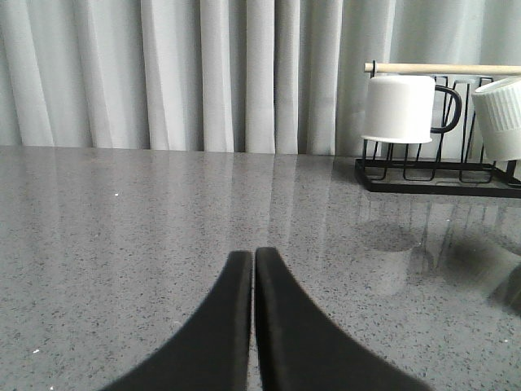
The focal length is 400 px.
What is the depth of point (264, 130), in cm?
76.8
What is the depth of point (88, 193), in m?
0.555
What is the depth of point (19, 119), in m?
0.786
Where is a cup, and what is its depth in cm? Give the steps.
Location: (400, 99)
Edge pixels: (367, 107), (460, 111)
Span in the image = √((460 - 367)² + (111 - 107)²) = 93 px
Physical span ≈ 12.4 cm
Depth = focal length × physical span / span in the image = 400 × 12.4 / 93 = 53.3 cm
